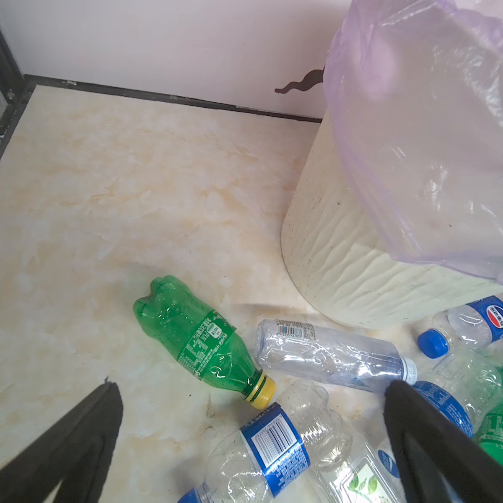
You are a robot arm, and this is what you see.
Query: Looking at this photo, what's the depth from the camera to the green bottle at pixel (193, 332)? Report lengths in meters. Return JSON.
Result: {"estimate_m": 0.276}
